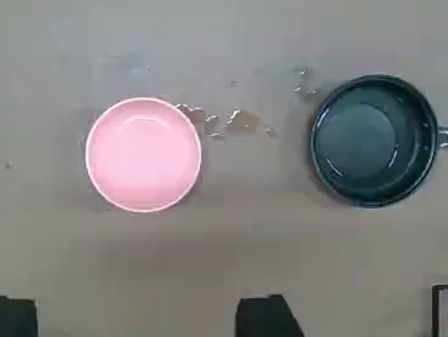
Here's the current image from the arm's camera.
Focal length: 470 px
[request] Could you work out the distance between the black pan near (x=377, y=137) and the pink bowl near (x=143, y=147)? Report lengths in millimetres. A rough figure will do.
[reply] It's about 301 mm.
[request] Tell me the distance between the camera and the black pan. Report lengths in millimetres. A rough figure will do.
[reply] The depth is 602 mm.
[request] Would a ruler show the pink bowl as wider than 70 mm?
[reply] Yes.
